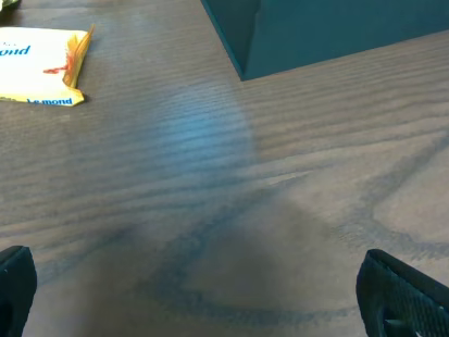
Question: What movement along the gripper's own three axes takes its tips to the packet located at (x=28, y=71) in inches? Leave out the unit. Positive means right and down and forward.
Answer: -3.9, -0.6, 5.5

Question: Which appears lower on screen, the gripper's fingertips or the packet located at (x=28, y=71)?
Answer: the gripper's fingertips

